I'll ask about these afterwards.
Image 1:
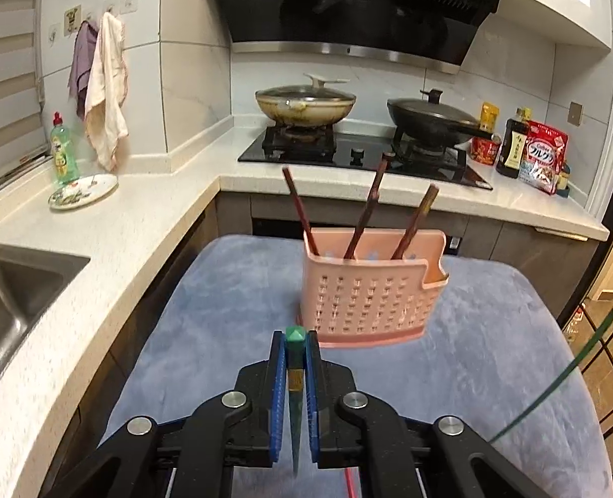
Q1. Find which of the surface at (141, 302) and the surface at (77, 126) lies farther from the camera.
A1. The surface at (77, 126)

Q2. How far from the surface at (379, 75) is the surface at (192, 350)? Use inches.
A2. Approximately 46.3 inches

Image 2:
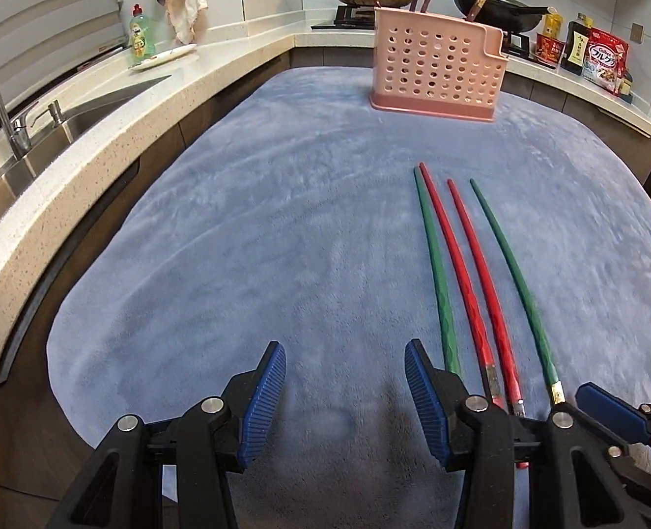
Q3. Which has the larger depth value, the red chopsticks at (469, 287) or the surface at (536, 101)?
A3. The surface at (536, 101)

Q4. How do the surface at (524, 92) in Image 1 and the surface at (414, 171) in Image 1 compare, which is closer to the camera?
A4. The surface at (414, 171) in Image 1

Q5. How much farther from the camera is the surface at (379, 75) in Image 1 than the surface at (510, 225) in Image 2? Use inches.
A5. 33.7 inches

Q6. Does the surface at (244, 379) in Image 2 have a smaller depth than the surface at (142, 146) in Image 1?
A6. Yep

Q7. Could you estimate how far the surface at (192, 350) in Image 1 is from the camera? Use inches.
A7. Approximately 14.8 inches

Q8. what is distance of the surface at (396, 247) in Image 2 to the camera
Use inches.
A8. Approximately 8.2 inches

